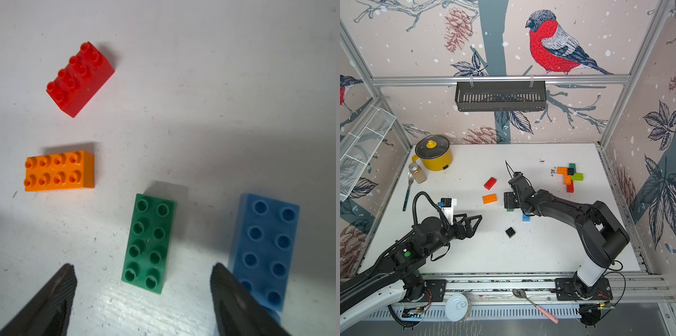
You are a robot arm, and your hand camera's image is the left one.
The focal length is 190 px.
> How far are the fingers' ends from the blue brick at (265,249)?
3.3 inches.
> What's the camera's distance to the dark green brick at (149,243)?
5.7 inches.
